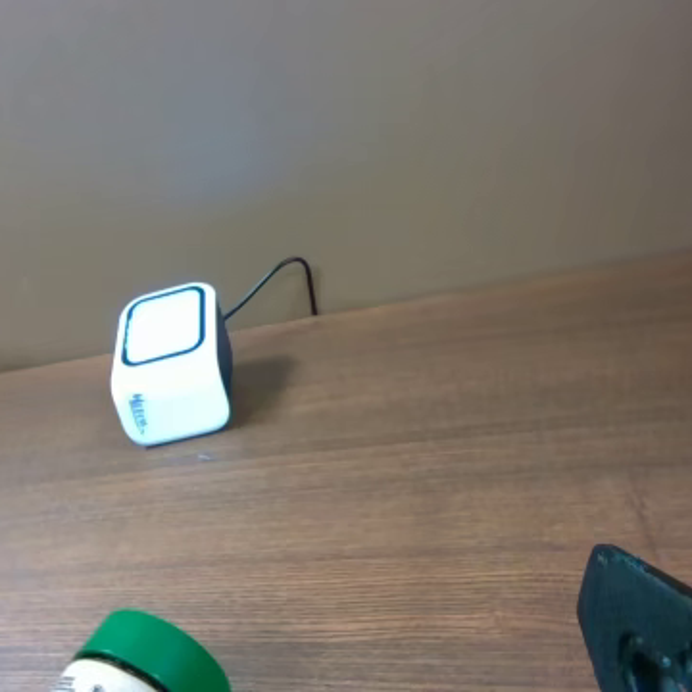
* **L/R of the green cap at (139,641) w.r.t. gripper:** Left.
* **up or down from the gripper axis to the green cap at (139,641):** Down.
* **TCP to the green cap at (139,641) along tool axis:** 10.1 centimetres.
